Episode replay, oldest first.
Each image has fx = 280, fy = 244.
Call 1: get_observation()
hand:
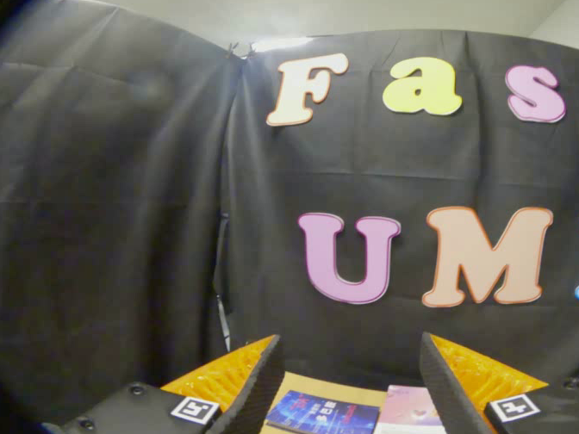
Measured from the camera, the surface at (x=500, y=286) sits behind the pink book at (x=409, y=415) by 131 millimeters.
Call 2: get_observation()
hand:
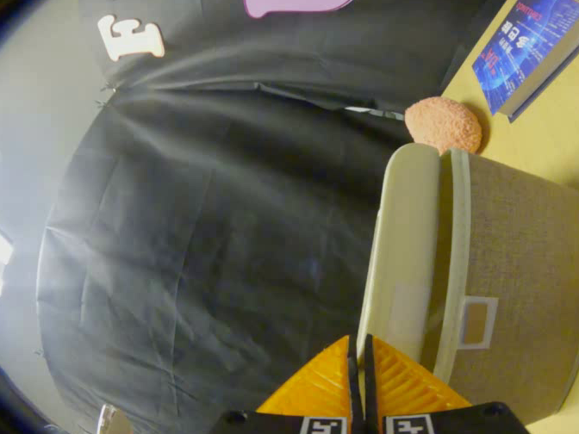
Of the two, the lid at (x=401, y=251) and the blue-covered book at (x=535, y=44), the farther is the blue-covered book.
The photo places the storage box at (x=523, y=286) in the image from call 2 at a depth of 127 millimeters.
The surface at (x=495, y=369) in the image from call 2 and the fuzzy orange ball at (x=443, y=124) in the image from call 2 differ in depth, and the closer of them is the surface at (x=495, y=369) in the image from call 2.
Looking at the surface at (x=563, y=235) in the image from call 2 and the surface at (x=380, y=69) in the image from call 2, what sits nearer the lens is the surface at (x=563, y=235) in the image from call 2.
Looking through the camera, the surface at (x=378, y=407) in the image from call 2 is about 71 millimeters away.
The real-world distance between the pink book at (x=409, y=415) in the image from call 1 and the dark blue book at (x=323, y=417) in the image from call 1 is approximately 212 millimeters.
